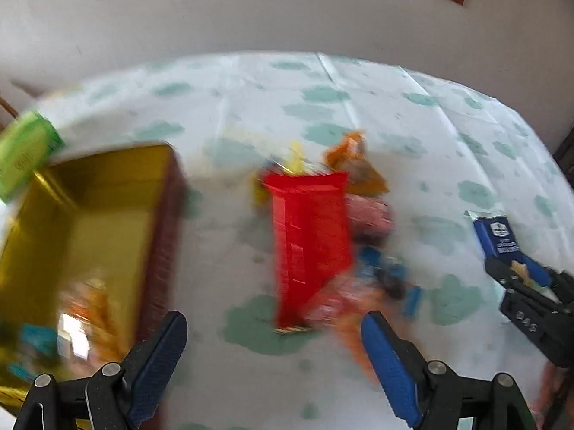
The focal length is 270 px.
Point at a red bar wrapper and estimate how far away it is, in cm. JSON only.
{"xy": [310, 221], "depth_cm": 18.0}
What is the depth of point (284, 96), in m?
0.32
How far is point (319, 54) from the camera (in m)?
0.42
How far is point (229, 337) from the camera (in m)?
0.17
